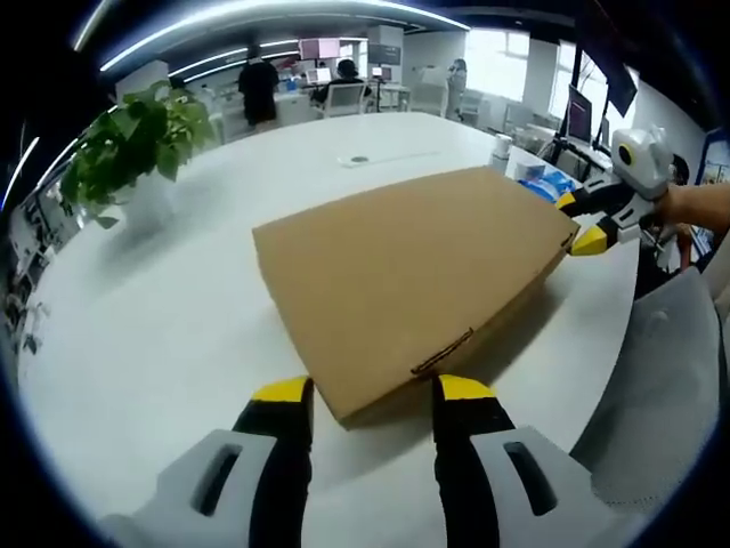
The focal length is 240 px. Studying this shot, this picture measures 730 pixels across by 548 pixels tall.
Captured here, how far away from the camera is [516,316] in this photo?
224 millimetres

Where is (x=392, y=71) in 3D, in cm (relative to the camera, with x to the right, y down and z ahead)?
(30.3, -318.6, 284.9)

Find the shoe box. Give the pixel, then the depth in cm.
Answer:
(411, 274), 13.5 cm

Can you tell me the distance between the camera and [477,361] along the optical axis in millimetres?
193

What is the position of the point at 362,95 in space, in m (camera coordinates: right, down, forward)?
(-0.130, -1.941, 2.139)

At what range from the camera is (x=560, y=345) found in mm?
196

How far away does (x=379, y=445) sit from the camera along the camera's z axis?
14.6 cm

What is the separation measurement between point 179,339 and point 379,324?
23.7 cm

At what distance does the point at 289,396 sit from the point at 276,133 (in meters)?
0.958

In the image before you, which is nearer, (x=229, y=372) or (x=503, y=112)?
(x=229, y=372)

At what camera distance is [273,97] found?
6.351 ft

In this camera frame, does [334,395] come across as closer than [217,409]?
Yes

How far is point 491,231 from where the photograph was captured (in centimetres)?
16.7

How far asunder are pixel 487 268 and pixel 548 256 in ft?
0.213

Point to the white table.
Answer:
[148,331]

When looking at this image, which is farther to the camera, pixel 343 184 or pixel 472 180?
pixel 343 184

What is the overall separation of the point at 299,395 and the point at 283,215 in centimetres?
31.4

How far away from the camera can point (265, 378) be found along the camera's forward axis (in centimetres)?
17.9

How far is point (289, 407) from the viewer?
0.080m
